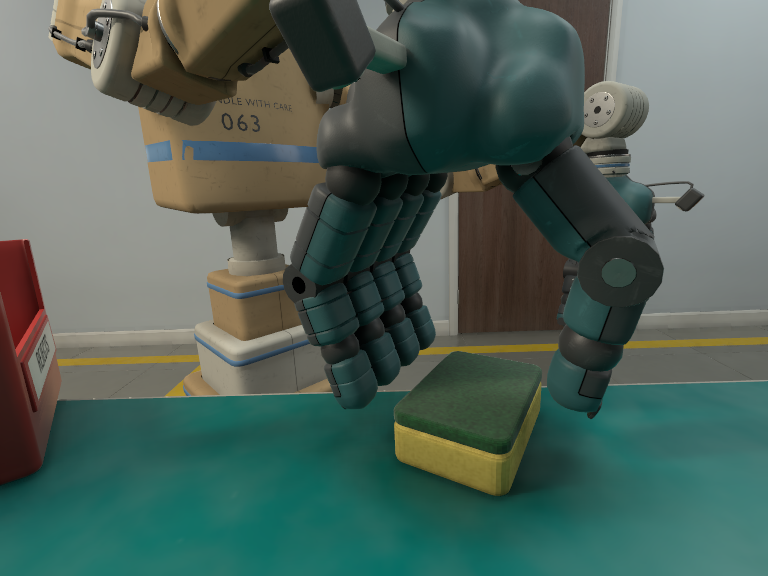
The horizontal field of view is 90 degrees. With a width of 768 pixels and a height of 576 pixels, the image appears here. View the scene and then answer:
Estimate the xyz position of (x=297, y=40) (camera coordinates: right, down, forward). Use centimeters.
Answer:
(-2.4, -6.8, 10.5)

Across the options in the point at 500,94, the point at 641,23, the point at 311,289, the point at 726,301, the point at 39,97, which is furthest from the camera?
the point at 726,301

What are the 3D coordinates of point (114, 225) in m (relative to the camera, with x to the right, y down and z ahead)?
(-1.646, -0.382, 2.344)

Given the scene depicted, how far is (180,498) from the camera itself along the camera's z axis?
0.20 meters

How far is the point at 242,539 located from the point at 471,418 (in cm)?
12.1

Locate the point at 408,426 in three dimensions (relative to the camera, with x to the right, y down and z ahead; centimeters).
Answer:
(1.3, 7.4, 20.6)

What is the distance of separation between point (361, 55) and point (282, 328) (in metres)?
0.80

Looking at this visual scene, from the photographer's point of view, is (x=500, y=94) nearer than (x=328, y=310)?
Yes

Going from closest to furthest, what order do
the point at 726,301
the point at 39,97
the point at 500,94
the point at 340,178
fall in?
the point at 500,94 < the point at 340,178 < the point at 39,97 < the point at 726,301

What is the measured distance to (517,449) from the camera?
0.20 meters

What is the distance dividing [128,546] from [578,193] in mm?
251

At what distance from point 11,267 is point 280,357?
0.55 m

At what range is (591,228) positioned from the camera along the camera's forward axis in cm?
16.3

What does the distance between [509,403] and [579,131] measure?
0.470 ft

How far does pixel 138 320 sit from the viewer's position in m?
2.49

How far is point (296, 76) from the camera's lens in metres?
0.80

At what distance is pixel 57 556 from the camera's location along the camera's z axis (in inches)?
6.62

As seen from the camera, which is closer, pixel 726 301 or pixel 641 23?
pixel 641 23

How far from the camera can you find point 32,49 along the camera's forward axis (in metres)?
2.12

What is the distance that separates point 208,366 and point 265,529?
80.1 cm

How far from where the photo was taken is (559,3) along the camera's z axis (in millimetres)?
2008

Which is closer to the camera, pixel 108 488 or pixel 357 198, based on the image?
pixel 357 198

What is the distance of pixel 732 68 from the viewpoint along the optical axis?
205.9 centimetres
